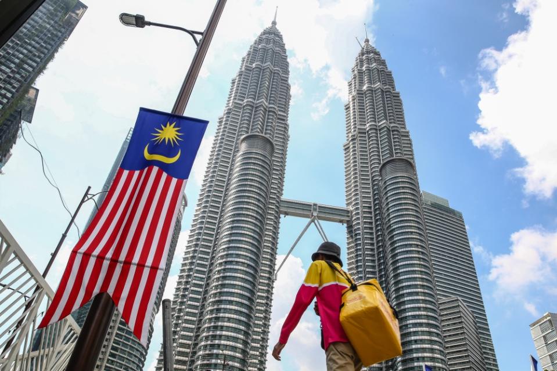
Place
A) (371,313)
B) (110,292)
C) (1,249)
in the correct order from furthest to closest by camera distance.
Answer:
(1,249)
(110,292)
(371,313)

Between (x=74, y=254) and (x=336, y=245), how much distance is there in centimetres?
359

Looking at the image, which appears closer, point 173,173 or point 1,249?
point 173,173

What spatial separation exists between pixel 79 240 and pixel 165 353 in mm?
2111

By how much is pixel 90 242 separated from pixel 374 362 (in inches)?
164

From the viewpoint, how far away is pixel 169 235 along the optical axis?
237 inches

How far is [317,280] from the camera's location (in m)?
4.33

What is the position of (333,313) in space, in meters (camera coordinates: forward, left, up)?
(4.06, -0.59, -1.37)

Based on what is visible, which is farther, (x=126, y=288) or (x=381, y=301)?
(x=126, y=288)

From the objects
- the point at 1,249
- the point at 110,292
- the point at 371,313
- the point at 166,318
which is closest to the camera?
the point at 371,313

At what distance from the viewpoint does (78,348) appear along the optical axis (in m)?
3.96

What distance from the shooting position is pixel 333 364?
379cm

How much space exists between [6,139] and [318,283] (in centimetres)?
9456

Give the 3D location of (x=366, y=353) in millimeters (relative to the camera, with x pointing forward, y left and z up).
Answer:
(3742, -868, -1667)

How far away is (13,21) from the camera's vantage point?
3.70m

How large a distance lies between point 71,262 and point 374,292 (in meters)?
4.06

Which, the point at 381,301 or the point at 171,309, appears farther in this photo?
the point at 171,309

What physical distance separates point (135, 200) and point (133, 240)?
0.72 meters

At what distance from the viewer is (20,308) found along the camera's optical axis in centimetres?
945

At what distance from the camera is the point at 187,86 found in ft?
22.2

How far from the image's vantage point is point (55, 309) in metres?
4.92

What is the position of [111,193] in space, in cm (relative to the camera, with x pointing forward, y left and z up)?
(600, 264, -13)

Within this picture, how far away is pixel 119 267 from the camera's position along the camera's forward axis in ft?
17.4
